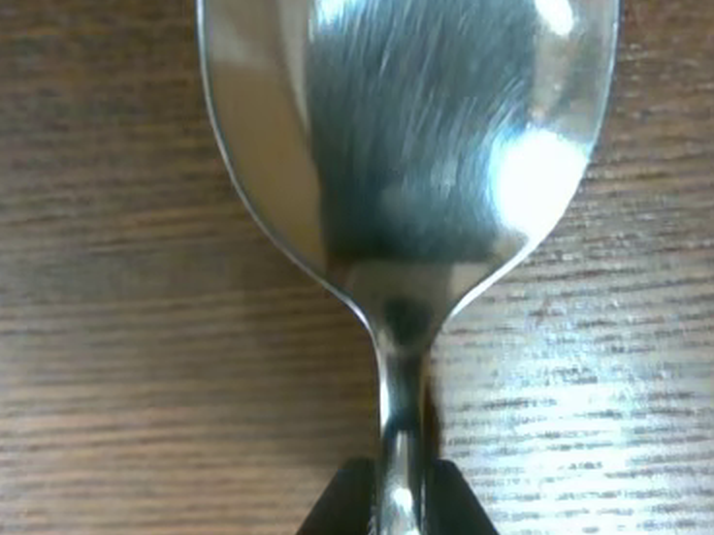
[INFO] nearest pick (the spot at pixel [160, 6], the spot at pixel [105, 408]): The spot at pixel [160, 6].
